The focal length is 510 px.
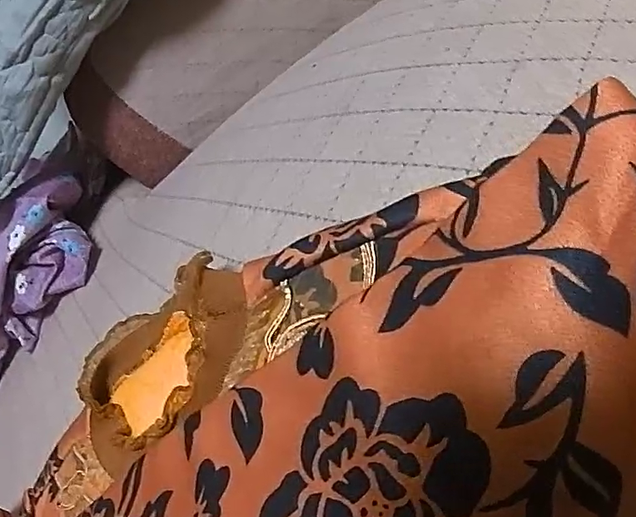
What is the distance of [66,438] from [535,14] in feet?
1.300

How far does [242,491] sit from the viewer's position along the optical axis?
15.6cm

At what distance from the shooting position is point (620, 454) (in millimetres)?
87

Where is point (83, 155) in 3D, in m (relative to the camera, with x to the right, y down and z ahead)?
(-0.292, -0.145, 0.592)

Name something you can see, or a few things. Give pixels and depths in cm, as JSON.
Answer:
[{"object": "garment", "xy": [467, 447], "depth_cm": 11.2}]

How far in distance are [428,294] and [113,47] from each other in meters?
0.455

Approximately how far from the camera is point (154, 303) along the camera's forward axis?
0.347m

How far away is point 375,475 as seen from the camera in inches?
4.90

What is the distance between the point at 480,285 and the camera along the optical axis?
13.2cm

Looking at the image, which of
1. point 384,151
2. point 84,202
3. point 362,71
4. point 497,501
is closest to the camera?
point 497,501

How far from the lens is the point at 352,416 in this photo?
141 millimetres

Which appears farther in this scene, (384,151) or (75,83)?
(75,83)

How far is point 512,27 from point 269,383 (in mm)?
216

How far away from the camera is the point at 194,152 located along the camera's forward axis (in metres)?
0.485

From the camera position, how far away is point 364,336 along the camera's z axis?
158 mm

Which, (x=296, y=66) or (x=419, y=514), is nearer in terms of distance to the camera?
(x=419, y=514)

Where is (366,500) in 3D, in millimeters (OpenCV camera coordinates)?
(12, 63, 123)

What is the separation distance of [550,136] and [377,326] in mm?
78
